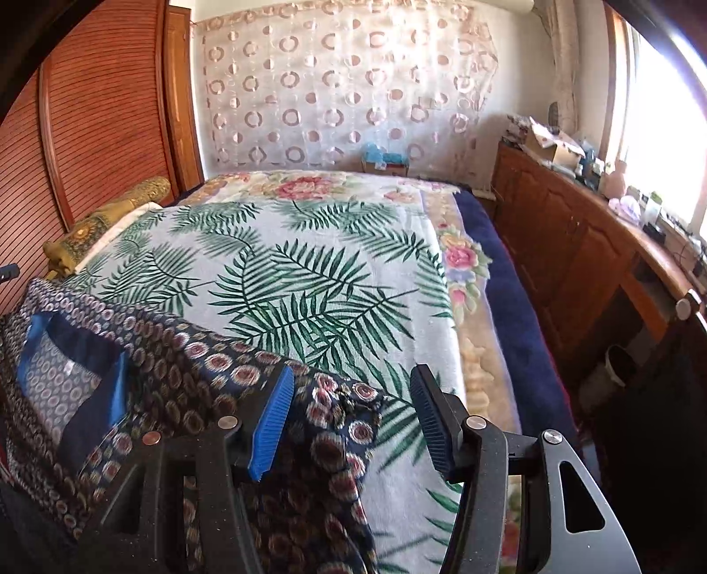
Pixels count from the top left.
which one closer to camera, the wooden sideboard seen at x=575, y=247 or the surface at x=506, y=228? wooden sideboard seen at x=575, y=247
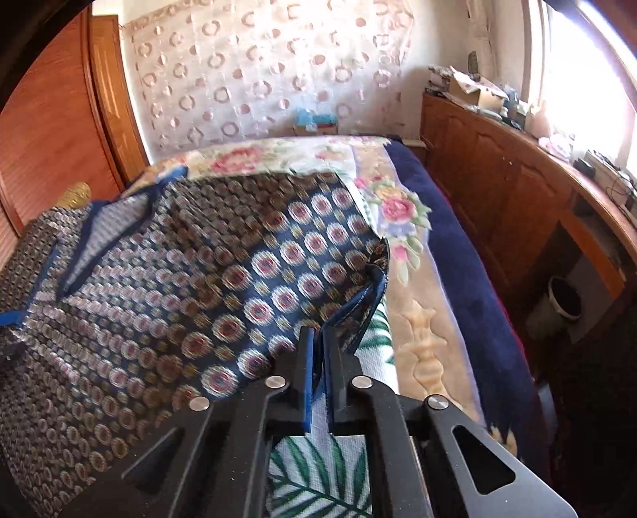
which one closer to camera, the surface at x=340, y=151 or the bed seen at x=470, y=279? bed seen at x=470, y=279
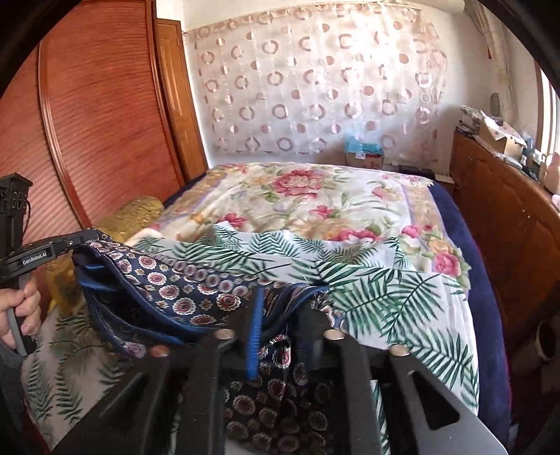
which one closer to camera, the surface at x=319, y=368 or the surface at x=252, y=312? surface at x=319, y=368
